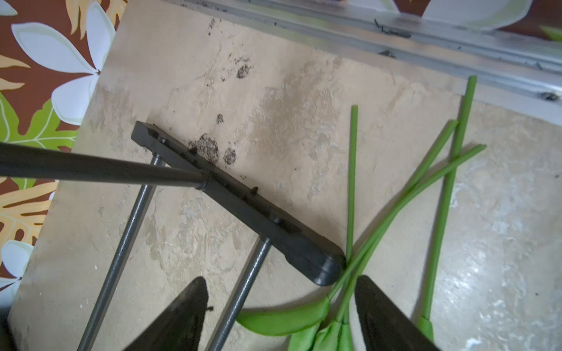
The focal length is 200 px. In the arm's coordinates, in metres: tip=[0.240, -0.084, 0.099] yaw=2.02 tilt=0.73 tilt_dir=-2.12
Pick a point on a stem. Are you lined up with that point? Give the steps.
Stem: at (469, 95)
Where the gripper would land, going straight down: (317, 256)
Offset right in the image: about 0.108 m
Offset up in the image: about 0.112 m
Image right, in the arm's axes = (cos(yaw), sin(yaw)) = (cos(2.02), sin(2.02)) = (-0.434, 0.901)
Image up, in the arm's axes = (-sin(yaw), cos(yaw)) = (-0.901, -0.434)
Move = offset right * image right + offset up * image up = 0.108 * (-0.434, 0.901) + 0.112 * (-0.901, -0.434) = (-0.148, 0.049) m
Target = tip + move = (0.240, -0.084) + (-0.148, 0.049) = (0.092, -0.035) m
Distance to move = sqrt((-0.148)^2 + 0.049^2) = 0.156 m
Lined up (within 0.02 m)? 0.156 >= 0.02, so no
